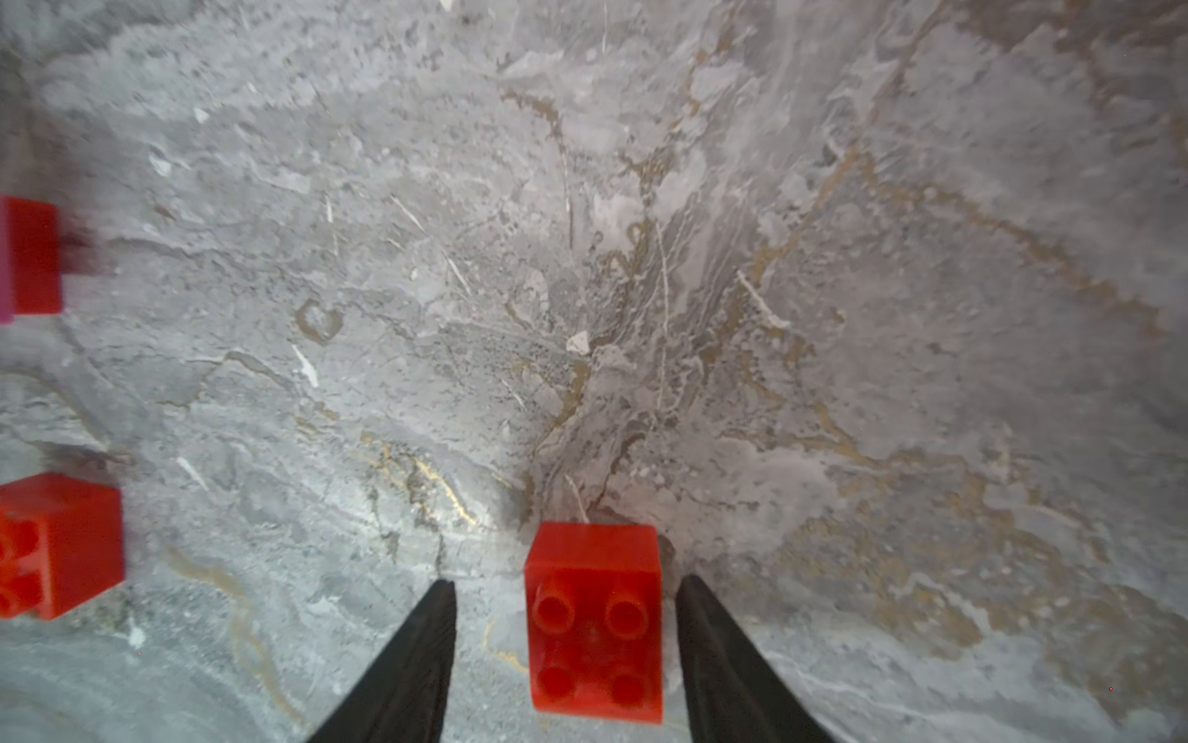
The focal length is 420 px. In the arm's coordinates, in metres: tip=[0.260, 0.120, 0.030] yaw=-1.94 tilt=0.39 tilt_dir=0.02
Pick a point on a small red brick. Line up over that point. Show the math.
Small red brick: at (596, 649)
Where the gripper would land: (573, 601)
Offset right in the picture ≈ 0.006 m
Offset up in the picture ≈ -0.012 m
Picture right, in the arm's axes = (cos(yaw), sin(yaw)) = (cos(-1.94), sin(-1.94)) = (-0.361, -0.933)
Picture up, in the arm's axes = (-sin(yaw), cos(yaw)) = (0.933, -0.361)
Move = offset right × picture right + offset up × picture up = 0.006 × (-0.361, -0.933) + (-0.012) × (0.933, -0.361) = (-0.013, -0.001) m
Goal = tip + move = (0.260, 0.120) + (-0.013, -0.001) = (0.247, 0.119) m
Length of the move = √((-0.013)² + (-0.001)²) = 0.013 m
Lined up already (within 0.02 m)? 0.013 < 0.02, so yes
